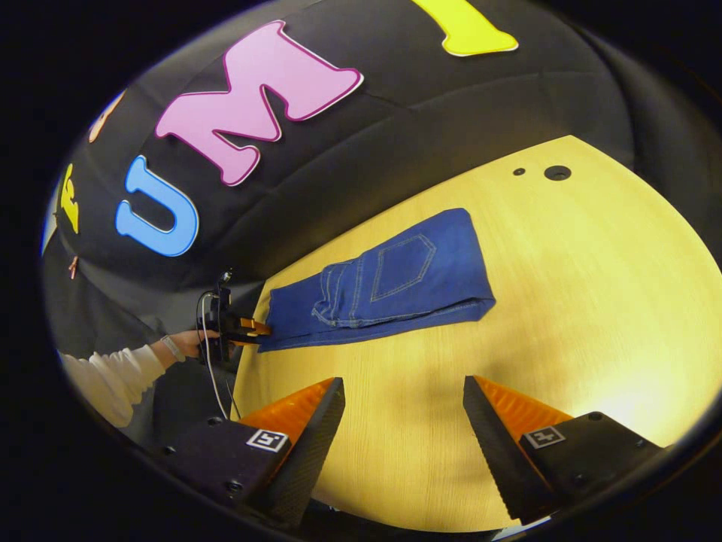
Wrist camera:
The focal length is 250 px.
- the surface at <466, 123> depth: 34.8 cm
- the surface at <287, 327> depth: 53.8 cm
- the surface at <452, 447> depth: 18.9 cm
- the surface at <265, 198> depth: 50.5 cm
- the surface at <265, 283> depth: 81.6 cm
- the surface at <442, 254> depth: 33.6 cm
